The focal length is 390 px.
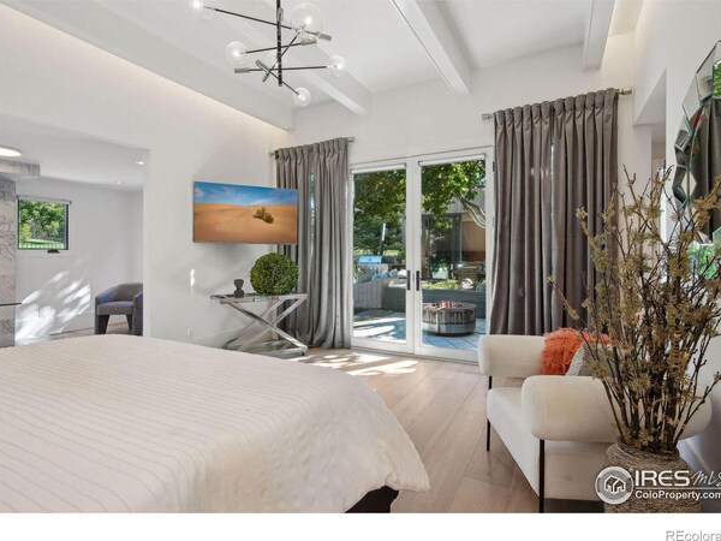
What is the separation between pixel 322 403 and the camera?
1230 millimetres

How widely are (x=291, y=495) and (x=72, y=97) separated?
3.50 meters

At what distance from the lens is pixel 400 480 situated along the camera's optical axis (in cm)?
132

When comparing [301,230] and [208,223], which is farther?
[301,230]

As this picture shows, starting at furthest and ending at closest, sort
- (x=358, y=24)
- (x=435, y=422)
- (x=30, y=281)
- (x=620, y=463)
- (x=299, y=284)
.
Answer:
(x=30, y=281) → (x=299, y=284) → (x=358, y=24) → (x=435, y=422) → (x=620, y=463)

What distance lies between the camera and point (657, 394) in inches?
47.9

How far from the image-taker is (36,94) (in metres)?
2.83

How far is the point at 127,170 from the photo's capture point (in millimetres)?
5550

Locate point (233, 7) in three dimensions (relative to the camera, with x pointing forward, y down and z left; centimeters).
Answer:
(267, -181, 88)

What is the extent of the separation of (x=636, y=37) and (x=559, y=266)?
1936 millimetres

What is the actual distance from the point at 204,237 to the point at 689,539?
4.03 meters

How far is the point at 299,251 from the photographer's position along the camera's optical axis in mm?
4824

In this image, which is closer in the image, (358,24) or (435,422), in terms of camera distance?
(435,422)

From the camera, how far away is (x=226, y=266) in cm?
448

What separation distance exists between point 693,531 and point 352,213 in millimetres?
4014

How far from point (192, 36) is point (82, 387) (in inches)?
130

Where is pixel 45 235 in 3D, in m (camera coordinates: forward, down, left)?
(6.00, -0.55, 4.91)

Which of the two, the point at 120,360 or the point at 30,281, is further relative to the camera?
the point at 30,281

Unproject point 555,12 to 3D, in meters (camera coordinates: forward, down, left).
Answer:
(3.03, -2.01, -1.52)

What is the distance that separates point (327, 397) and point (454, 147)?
336 centimetres

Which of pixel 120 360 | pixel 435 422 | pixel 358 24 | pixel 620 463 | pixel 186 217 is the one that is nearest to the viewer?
pixel 620 463

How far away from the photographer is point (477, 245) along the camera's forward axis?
159 inches

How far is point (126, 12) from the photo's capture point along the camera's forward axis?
3.01m
